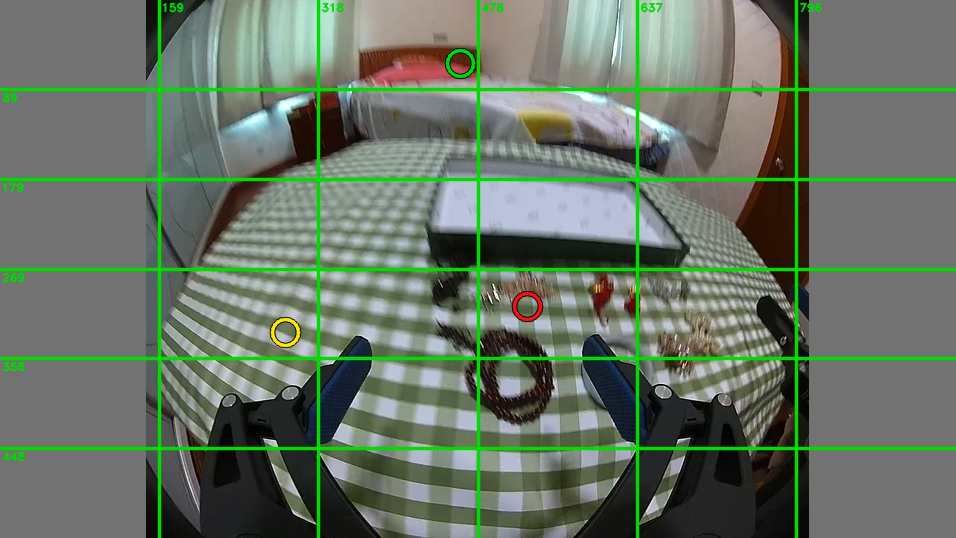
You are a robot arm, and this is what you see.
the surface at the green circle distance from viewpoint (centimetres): 216.0
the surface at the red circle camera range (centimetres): 22.8
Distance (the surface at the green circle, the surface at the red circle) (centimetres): 300.1
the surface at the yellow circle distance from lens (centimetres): 18.3
